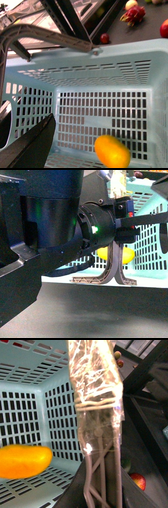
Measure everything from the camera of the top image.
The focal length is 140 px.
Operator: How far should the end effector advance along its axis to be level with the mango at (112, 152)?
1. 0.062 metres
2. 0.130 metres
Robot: 2
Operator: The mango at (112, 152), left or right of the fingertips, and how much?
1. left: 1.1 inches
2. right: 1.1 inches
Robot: 2
